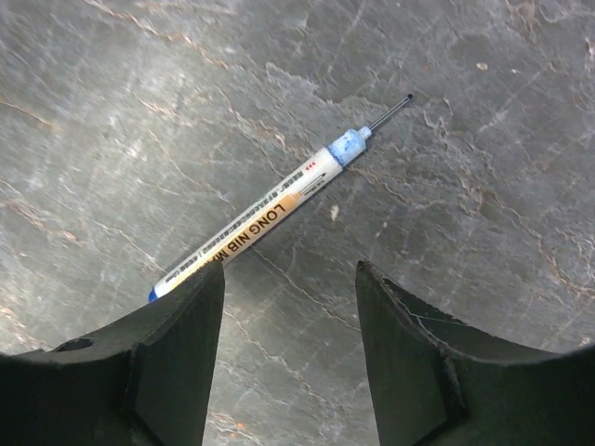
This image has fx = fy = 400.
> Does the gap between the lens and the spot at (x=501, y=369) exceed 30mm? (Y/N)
Y
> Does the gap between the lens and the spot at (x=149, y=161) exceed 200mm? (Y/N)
N
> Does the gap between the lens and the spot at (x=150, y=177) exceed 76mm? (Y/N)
Y
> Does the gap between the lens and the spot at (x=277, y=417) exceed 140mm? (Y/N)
Y
